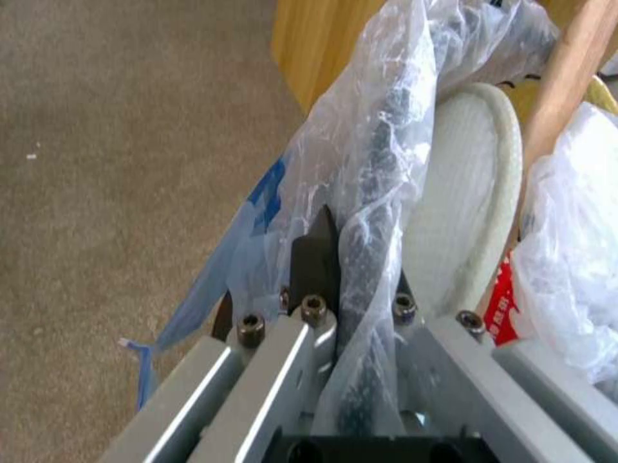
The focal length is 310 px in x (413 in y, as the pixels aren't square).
A string stretched from the spot at pixel 114,175 to the spot at pixel 221,79 would measure 280 mm.
A string stretched from the spot at pixel 128,239 to the spot at pixel 74,51 would measure 342 mm.
A string stretched from the spot at pixel 42,199 to the spot at pixel 191,167 would measure 208 mm.
Between the spot at pixel 42,199 and the spot at pixel 483,25, the one closer to the camera is the spot at pixel 483,25.
